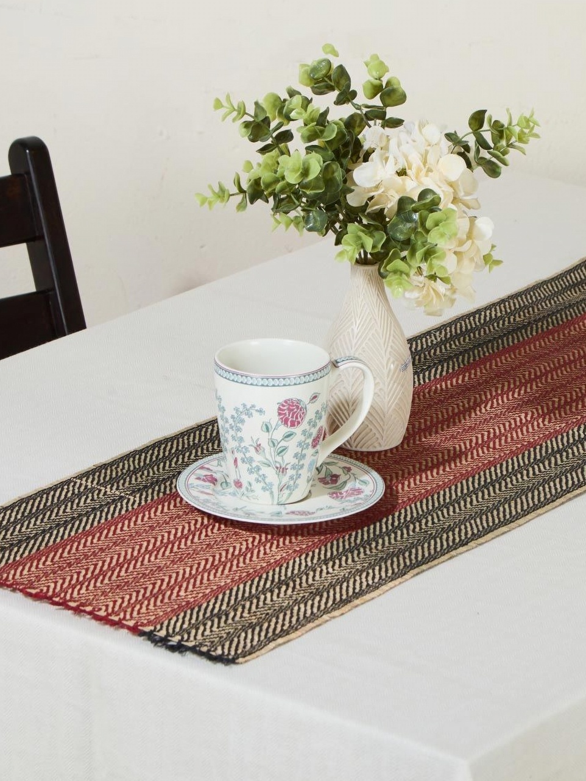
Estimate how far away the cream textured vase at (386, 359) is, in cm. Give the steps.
Edges: (373, 266), (369, 452)
True size ≈ 14.7 cm
Size in pixels = √((373 − 369)² + (452 − 266)²) = 186 px
Focal length ≈ 2400 px
Depth = focal length × true size / size in pixels = 2400 × 14.7 / 186 = 189.7 cm
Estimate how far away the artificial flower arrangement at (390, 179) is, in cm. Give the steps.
Edges: (213, 108), (479, 207)
True size ≈ 21.6 cm
Size in pixels = √((479 − 213)² + (207 − 108)²) = 284 px
Depth = focal length × true size / size in pixels = 2400 × 21.6 / 284 = 182.5 cm
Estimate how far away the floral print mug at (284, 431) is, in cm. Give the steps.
Edges: (289, 339), (289, 504)
True size ≈ 12.3 cm
Size in pixels = 504 − 339 = 165 px
Depth = focal length × true size / size in pixels = 2400 × 12.3 / 165 = 178.9 cm
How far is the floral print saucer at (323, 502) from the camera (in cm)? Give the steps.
Edges: (176, 489), (384, 491)
True size ≈ 15.7 cm
Size in pixels = √((384 − 176)² + (491 − 489)²) = 208 px
Depth = focal length × true size / size in pixels = 2400 × 15.7 / 208 = 181.2 cm
